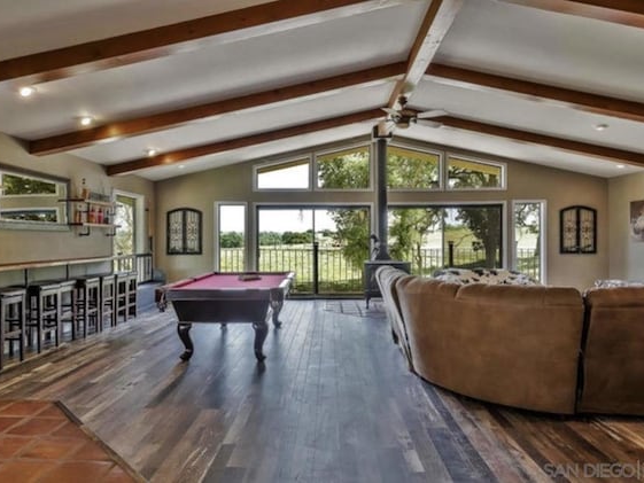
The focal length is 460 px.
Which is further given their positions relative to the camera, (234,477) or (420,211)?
(420,211)

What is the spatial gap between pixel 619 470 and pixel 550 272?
7.81 m

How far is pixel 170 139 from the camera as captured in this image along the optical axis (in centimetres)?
703

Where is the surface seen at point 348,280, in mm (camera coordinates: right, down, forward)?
(561, 832, 9821)

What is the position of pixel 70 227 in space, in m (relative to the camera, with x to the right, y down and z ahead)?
(-3.52, -0.19, 6.40)

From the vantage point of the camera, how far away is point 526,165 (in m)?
9.73

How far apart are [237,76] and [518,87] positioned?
3.41 m

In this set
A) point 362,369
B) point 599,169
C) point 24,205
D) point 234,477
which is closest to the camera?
point 234,477

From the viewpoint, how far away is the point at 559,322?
10.4 feet

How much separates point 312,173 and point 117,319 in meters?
4.83

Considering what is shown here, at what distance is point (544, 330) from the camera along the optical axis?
319 centimetres

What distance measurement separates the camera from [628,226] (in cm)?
893

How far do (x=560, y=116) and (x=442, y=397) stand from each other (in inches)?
197

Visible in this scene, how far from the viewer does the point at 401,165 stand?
9899mm

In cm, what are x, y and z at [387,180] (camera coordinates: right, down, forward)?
(138, -128, 972)

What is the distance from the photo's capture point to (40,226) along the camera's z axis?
573 centimetres

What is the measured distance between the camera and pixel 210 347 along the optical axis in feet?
17.5

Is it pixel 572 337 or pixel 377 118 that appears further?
pixel 377 118

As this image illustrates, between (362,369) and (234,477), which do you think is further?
(362,369)

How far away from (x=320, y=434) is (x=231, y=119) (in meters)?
5.07

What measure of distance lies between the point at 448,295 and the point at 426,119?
13.0 ft

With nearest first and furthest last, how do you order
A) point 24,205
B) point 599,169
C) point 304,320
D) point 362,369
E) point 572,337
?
point 572,337 < point 362,369 < point 24,205 < point 304,320 < point 599,169

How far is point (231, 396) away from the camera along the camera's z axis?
3686 mm
